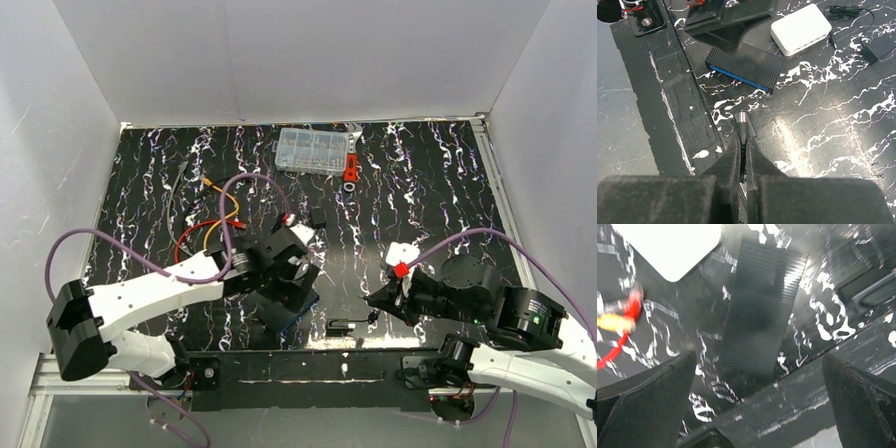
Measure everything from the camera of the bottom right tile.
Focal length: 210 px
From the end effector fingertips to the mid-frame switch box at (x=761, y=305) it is 11.0 cm.
